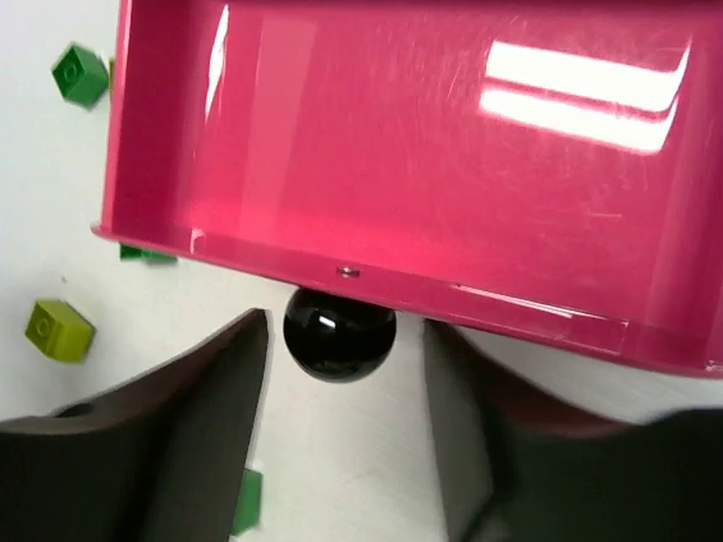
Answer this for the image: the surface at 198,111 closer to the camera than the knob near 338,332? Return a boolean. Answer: false
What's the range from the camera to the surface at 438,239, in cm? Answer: approximately 15.1cm
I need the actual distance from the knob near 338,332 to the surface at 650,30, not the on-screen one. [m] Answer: approximately 0.112m
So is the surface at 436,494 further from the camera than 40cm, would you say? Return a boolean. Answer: false
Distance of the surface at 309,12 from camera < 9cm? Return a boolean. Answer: false
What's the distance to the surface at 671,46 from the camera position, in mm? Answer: approximately 117mm
